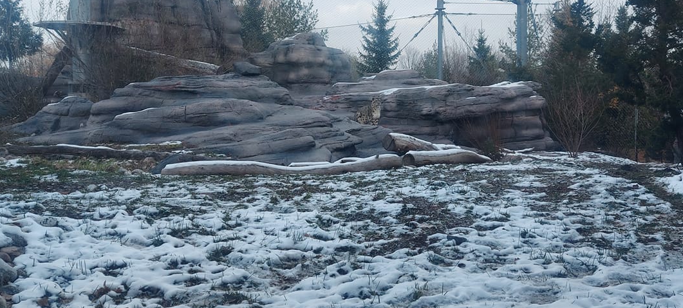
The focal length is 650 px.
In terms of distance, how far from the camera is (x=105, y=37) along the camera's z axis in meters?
15.0

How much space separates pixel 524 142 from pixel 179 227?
10.7 meters

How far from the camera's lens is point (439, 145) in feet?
36.1

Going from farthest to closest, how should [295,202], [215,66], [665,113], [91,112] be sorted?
[215,66] → [91,112] → [665,113] → [295,202]

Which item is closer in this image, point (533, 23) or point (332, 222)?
point (332, 222)

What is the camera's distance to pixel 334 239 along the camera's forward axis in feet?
16.2

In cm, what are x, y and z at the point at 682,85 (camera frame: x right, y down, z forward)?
(443, -89, 812)

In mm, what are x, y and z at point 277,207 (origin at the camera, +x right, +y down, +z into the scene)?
(-595, 500, 6075)

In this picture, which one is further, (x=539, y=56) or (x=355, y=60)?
(x=355, y=60)

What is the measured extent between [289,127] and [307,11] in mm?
22034

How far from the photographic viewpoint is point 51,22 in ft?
48.4

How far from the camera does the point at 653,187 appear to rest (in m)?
6.96

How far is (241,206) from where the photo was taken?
20.1 ft

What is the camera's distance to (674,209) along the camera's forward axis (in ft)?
18.9

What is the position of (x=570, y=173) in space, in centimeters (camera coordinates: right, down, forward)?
(295, 25, 818)

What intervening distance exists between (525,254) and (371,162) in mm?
4825

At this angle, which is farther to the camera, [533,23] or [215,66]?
[533,23]

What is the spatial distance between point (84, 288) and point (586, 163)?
795 cm

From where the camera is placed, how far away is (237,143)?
34.4ft

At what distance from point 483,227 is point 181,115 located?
766cm

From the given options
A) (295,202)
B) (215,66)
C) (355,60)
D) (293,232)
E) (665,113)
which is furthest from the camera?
(355,60)

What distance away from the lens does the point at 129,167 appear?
9.41 meters

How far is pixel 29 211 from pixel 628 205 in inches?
208
